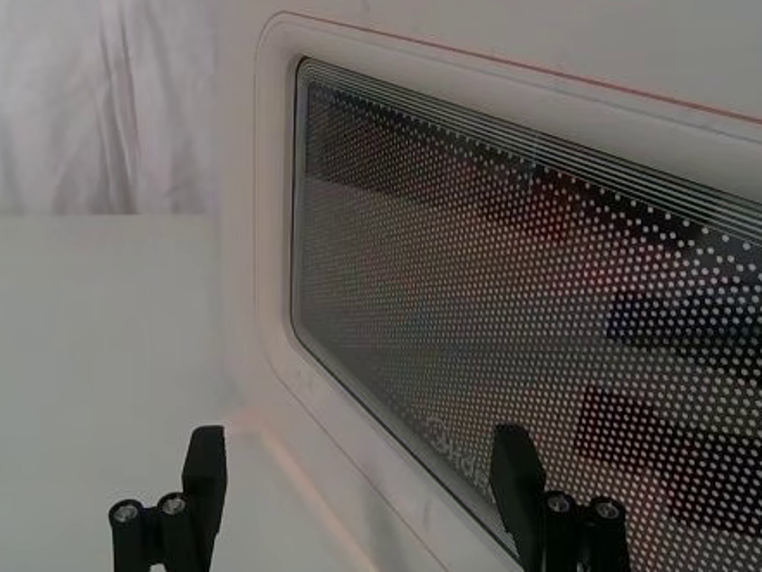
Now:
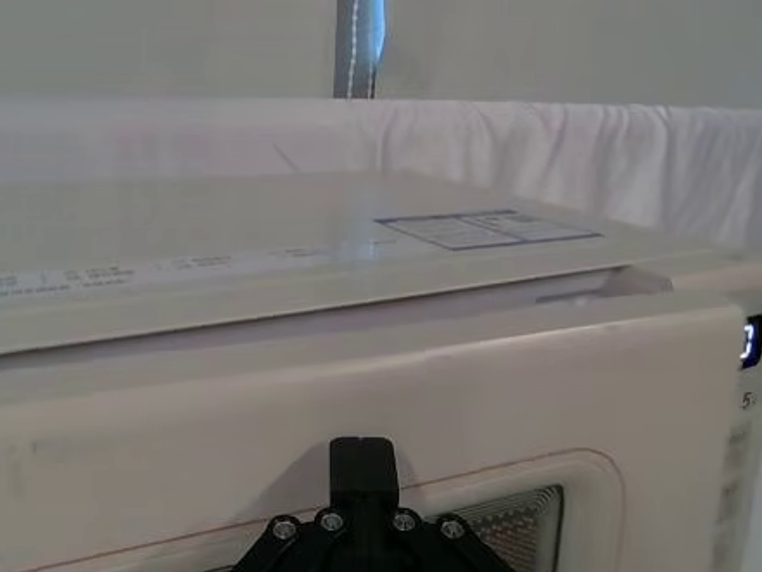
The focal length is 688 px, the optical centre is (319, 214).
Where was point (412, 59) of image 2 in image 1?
out of view
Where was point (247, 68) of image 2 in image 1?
out of view
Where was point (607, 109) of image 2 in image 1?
out of view
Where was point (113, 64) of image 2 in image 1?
out of view
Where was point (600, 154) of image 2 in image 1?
out of view
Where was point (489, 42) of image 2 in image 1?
out of view
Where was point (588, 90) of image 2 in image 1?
out of view
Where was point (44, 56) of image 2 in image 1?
out of view
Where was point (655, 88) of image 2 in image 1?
out of view
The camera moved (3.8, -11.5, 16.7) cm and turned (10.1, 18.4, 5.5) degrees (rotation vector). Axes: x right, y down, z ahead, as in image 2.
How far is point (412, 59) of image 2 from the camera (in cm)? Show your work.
Match in image 1: out of view, so can't triangulate
Depth by eye ≈ 86.4 cm
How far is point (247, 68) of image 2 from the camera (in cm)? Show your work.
Match in image 1: out of view, so can't triangulate
Depth by eye ≈ 78.6 cm
